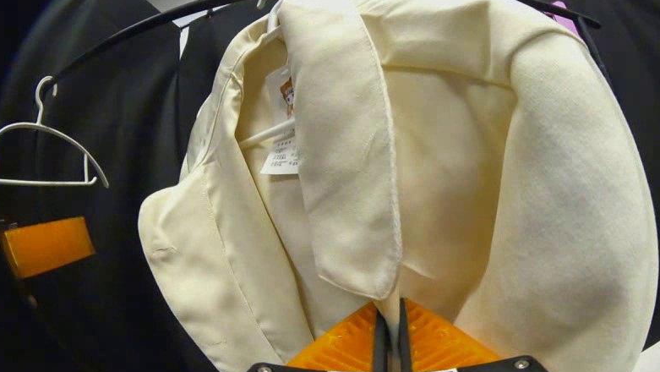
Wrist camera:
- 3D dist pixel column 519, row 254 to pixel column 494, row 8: 4.6 in
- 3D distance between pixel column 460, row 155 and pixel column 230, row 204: 6.9 in
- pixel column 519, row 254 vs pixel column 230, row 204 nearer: pixel column 519, row 254
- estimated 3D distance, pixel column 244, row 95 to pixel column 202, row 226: 5.0 in
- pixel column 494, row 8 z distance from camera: 2.9 in
